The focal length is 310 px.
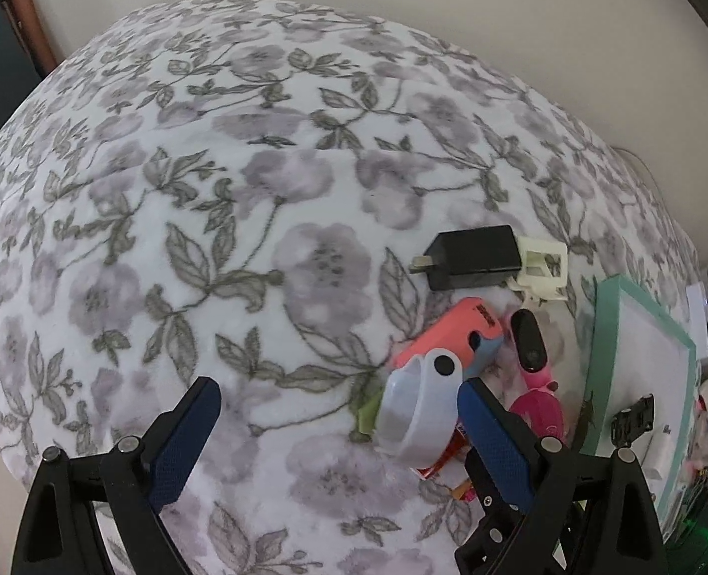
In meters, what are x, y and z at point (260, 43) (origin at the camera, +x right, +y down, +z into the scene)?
(-0.106, -0.292, 0.267)

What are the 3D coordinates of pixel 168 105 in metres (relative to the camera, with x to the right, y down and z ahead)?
(-0.182, -0.185, 0.225)

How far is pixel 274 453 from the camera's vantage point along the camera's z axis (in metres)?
0.156

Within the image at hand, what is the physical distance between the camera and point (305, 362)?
175 mm

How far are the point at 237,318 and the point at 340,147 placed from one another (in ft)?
0.490

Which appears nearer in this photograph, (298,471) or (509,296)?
(298,471)

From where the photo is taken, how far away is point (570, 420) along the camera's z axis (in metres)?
0.183

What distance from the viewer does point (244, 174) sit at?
0.671ft

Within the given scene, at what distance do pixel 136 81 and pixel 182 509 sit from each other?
1.424 ft

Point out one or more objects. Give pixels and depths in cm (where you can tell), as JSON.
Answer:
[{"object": "pink smartwatch", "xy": [532, 352]}, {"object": "coral case", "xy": [447, 331], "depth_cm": 17.2}, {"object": "white wristband", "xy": [417, 407]}, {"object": "black charger", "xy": [476, 257], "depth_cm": 16.7}, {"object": "floral blanket", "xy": [187, 251], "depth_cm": 18.5}, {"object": "cream hair clip", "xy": [543, 264], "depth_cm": 19.4}]

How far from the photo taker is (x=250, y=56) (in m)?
0.257

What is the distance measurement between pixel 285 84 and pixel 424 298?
23.6 centimetres

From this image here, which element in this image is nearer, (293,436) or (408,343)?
(293,436)

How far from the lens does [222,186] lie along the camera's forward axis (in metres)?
0.201

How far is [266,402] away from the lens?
16.5cm

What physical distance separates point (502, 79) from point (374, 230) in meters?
0.306

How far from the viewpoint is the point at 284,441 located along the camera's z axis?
6.27 inches
